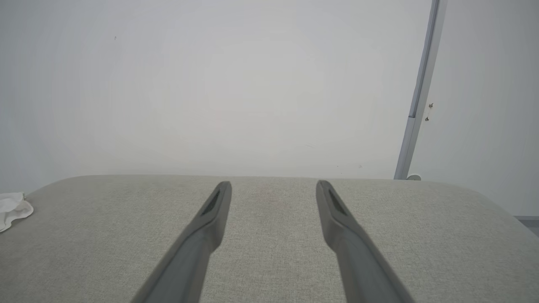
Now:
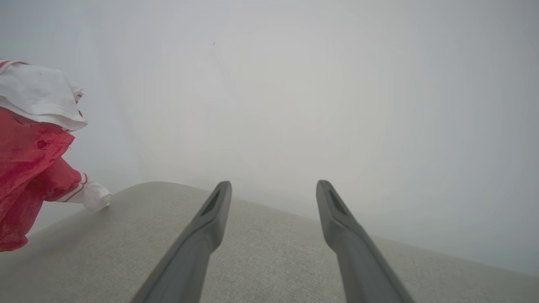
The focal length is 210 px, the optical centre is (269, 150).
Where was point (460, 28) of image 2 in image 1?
[297, 24]
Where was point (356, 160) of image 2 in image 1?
[253, 124]
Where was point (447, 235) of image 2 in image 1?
[319, 166]
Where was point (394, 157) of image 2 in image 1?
[276, 118]
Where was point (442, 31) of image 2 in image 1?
[287, 26]
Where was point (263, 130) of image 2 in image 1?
[177, 111]
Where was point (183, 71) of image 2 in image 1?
[89, 65]
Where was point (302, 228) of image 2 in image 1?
[217, 177]
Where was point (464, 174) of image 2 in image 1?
[319, 122]
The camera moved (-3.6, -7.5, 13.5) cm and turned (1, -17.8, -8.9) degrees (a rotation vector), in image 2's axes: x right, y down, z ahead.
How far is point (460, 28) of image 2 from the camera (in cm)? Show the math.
Match in image 1: (297, 24)
Lens distortion: too large to triangulate
Estimated depth ≈ 30.4 cm
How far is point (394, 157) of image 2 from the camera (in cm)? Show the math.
Match in image 1: (276, 118)
Lens distortion: small
Without the rotation = (276, 118) rotated by (-1, 17.8, 8.9) degrees = (349, 127)
Shift in x = 349 - 394 = -45 px
Pixels from centre = 349 - 269 = 80 px
Depth = (focal length * move right - pixels from centre * move ahead) / shift = (210 * (-3.6) - 80 * 13.5) / (-45) = (-756 - 1080) / (-45) = -1836 / (-45) = 40.8 cm
